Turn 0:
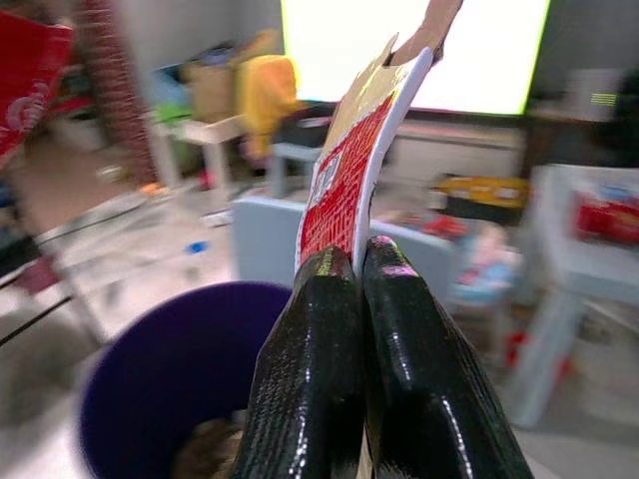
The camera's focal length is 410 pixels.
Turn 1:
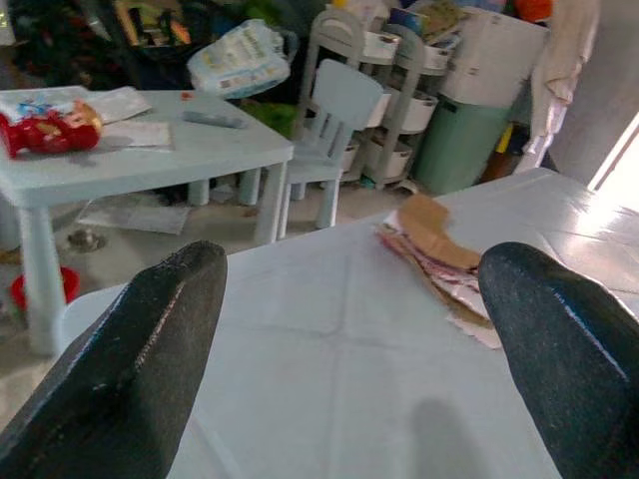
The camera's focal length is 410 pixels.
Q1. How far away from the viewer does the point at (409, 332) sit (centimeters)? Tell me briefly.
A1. 24.3 cm from the camera.

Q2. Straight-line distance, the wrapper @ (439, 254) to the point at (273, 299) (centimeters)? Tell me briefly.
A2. They're about 15.5 cm apart.

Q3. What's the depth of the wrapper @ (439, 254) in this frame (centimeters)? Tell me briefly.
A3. 32.8 cm.

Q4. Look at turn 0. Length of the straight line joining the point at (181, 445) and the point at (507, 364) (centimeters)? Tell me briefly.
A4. roughly 77.2 cm

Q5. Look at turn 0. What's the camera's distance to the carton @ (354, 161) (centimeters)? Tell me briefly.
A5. Somewhere near 10.6 cm.

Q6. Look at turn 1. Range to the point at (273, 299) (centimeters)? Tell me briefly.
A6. I'd say 23.8 cm.

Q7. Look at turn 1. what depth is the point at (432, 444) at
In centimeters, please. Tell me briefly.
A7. Roughly 18.3 cm.

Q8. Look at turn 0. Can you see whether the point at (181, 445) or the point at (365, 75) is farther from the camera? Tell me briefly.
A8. The point at (181, 445), I'd say.

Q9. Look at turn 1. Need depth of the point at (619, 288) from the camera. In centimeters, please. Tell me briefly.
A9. 36.9 cm from the camera.

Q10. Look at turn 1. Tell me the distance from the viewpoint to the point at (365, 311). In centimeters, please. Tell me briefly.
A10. About 24.9 cm from the camera.

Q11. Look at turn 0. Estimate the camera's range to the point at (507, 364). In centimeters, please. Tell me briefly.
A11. Estimated at 97.0 cm.

